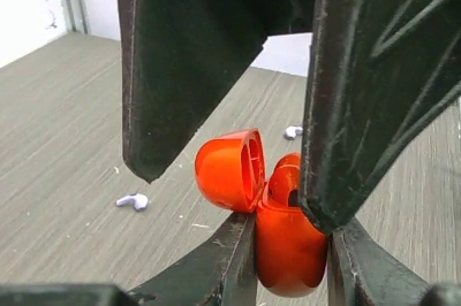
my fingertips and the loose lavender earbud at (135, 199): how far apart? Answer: 35.9cm
